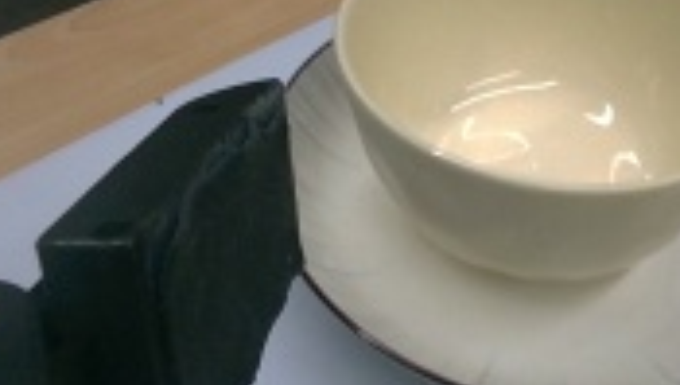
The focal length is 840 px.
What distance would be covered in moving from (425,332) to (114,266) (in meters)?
0.166

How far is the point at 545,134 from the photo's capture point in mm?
286

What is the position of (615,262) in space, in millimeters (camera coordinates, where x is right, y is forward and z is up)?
(72, 213, -19)

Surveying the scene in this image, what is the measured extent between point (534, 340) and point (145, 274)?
177 millimetres

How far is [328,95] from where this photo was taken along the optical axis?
0.942 feet

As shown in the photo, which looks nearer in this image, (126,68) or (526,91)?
(526,91)

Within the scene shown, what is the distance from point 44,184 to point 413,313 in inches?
5.26

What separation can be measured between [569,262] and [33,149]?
0.707 ft

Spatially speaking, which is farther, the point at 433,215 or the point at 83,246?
the point at 433,215

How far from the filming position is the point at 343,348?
0.804ft

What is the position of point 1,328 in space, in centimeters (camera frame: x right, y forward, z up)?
(-2.7, 7.6, -1.1)

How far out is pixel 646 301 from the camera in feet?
0.790

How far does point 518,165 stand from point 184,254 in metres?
0.213

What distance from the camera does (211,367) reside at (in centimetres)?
8.8

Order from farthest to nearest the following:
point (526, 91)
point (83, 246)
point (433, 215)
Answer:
point (526, 91)
point (433, 215)
point (83, 246)

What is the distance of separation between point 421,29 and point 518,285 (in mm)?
87

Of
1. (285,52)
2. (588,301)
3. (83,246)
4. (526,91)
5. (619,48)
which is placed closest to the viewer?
(83,246)

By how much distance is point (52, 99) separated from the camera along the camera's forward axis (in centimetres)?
36.1

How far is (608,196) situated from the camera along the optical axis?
0.182m

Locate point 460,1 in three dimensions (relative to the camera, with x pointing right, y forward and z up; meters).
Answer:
(0.039, 0.271, 0.062)

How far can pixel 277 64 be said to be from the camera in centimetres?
33.6

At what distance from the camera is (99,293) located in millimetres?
76

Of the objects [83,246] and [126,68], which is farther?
[126,68]
